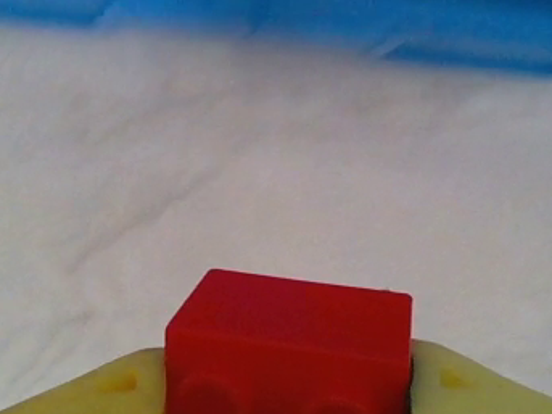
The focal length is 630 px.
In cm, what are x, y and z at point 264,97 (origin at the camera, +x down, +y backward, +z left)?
(-4.0, -22.7, 0.4)

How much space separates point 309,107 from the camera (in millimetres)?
231

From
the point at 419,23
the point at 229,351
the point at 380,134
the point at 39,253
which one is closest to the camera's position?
the point at 229,351

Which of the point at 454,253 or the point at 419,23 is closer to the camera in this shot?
the point at 419,23

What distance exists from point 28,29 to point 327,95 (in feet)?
0.352

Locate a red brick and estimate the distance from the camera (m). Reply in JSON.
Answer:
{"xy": [288, 395], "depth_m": 0.079}

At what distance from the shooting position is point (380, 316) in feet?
0.283

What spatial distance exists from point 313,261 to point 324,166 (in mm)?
35

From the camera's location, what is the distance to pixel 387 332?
82 mm

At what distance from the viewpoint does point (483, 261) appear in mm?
251

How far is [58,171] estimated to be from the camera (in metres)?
0.215

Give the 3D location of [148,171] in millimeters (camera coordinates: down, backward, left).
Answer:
(-13, -221, 45)

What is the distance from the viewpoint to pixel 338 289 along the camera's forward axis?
9.2 cm

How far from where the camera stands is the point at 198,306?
0.085 metres

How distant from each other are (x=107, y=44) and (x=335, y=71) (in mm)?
83

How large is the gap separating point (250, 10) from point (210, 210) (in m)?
0.086

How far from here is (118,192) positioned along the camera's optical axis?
8.65 inches

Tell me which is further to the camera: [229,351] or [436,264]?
[436,264]
